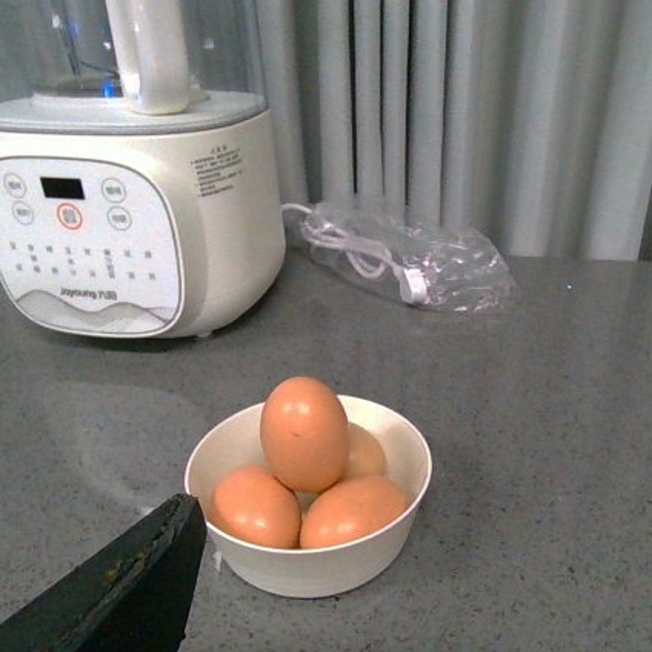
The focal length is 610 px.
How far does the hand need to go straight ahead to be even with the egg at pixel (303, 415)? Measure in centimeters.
Around 15.9 centimeters.

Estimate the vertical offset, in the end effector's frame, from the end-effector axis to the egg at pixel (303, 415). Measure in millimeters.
Down: 87 millimeters.

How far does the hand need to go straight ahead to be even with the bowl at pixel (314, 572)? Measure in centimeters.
Around 11.3 centimeters.

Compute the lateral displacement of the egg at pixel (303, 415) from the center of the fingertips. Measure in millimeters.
Left: 49 millimeters.

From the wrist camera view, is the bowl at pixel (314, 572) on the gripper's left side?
Yes.

